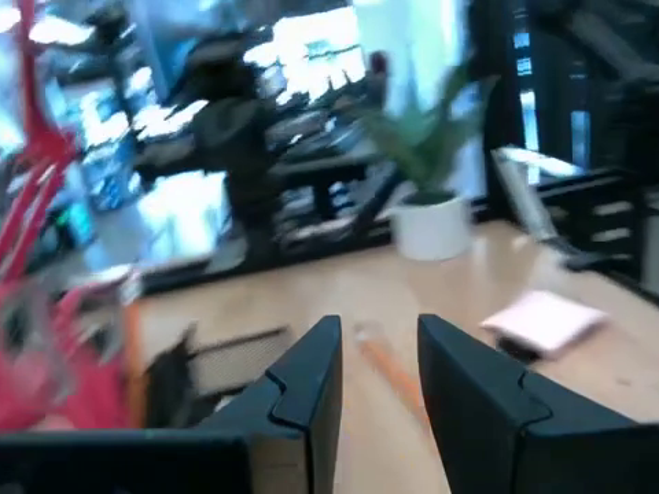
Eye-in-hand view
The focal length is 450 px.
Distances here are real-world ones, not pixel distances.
What distance is there between pixel column 474, row 236 and pixel column 120, row 454? Use a full sentence.
The estimated distance from pixel column 120, row 454 to pixel column 474, row 236 is 63.1cm.

I wonder if pixel column 120, row 454 is further away from the camera than pixel column 316, row 339.
No

Find how much deeper pixel column 474, row 236 is than pixel column 312, row 373 in this image. Use a full sentence.
The range offset of pixel column 474, row 236 beyond pixel column 312, row 373 is 55.1cm.

Find the depth of pixel column 545, row 288. Use a full sentence.
The z-distance from the camera to pixel column 545, row 288 is 45.3cm.

